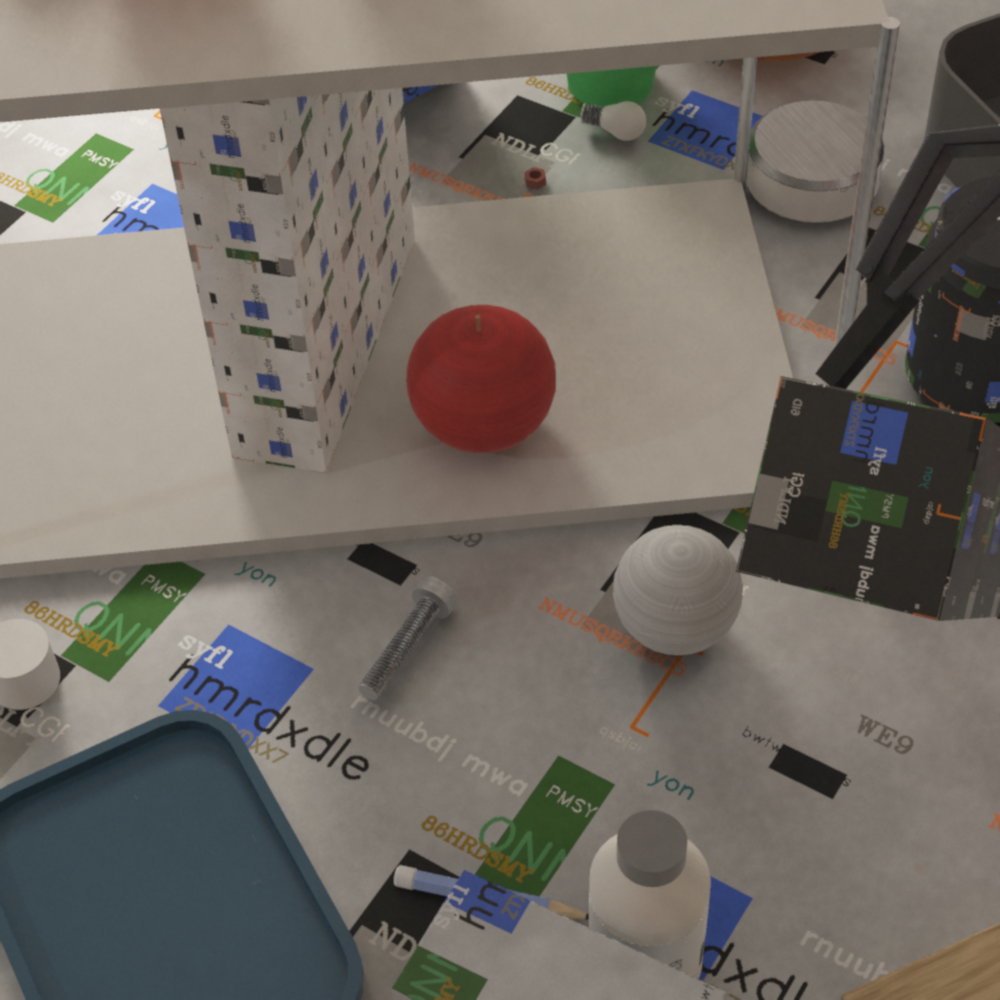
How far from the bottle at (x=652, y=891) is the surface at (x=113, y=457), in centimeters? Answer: 43.8 centimetres
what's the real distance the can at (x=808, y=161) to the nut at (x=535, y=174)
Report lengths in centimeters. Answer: 17.5 centimetres
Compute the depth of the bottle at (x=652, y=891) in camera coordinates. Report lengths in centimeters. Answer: 83.9 centimetres
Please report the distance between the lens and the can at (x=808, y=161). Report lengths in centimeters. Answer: 122.1 centimetres
